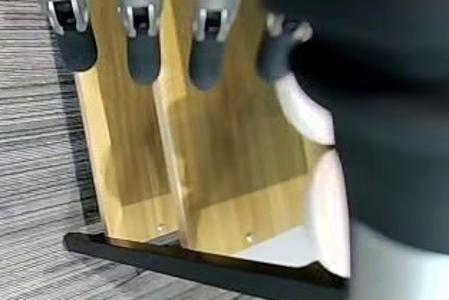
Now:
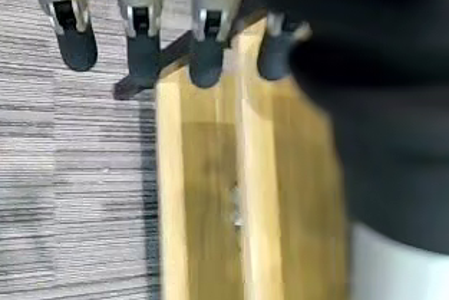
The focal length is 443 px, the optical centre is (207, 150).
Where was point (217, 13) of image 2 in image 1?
on the gripper
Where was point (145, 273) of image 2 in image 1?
[59, 84]
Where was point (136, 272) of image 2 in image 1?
[50, 82]
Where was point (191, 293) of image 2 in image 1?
[104, 78]
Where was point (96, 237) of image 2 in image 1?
[2, 47]
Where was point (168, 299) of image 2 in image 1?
[83, 87]
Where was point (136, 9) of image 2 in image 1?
on the gripper
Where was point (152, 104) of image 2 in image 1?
out of view
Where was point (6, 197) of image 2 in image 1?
out of view
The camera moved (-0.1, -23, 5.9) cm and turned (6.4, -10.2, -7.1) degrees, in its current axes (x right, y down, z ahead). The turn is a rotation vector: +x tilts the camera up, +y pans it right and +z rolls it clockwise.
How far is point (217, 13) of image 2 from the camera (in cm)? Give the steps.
Same point in image 1: it moves with the camera, so can't triangulate
Depth ≈ 14.2 cm
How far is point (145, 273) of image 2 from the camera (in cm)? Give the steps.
Same point in image 1: (59, 84)
Lens distortion: small
With the camera's turn undone = (59, 84) rotated by (-6.4, 10.2, 7.1) degrees = (149, 124)
Parallax in y = 124 - 273 = -149 px
Pixels from centre = 124 - 150 = -26 px
Depth = (focal length * move down - pixels from centre * move ahead) / parallax = (443 * (-23) - (-26) * 5.9) / (-149) = (-10189 - (-153.4)) / (-149) = -10035.6 / (-149) = 67.4 cm
